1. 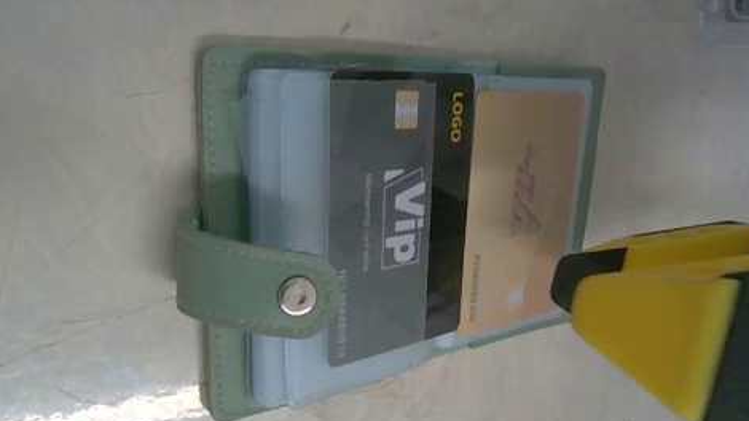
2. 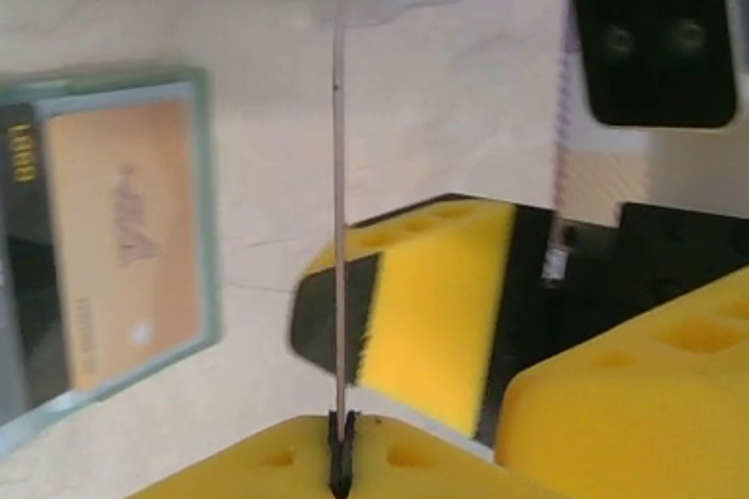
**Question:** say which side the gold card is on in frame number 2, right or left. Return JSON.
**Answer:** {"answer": "left"}

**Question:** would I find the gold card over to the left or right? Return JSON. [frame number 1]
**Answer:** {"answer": "right"}

